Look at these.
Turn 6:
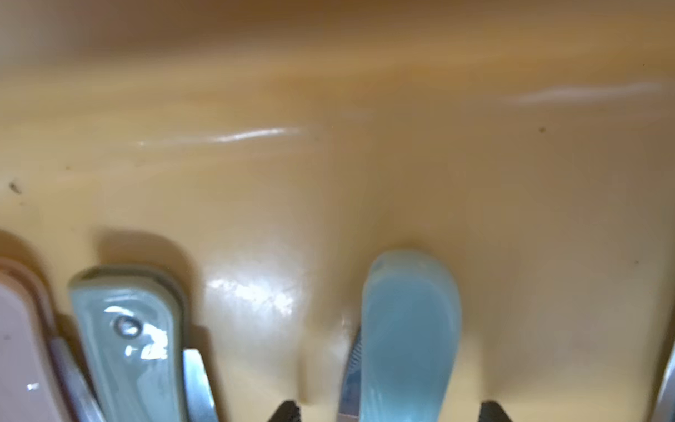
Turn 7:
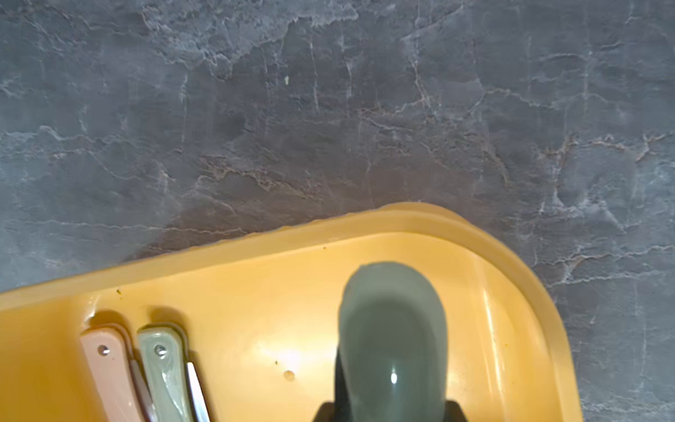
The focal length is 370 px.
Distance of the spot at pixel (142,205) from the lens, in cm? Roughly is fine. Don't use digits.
Twenty centimetres
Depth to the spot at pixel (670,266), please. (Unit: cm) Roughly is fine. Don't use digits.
Fourteen centimetres
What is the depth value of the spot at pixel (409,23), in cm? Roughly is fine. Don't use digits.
Fifteen centimetres
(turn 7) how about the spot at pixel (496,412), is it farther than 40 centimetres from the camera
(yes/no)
No
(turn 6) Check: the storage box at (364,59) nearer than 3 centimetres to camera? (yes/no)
No
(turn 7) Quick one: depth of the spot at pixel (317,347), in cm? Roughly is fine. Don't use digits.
Nineteen centimetres
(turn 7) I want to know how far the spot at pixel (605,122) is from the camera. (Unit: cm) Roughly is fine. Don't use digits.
Fourteen centimetres
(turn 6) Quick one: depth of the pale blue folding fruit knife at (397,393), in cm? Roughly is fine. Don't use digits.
Nine centimetres
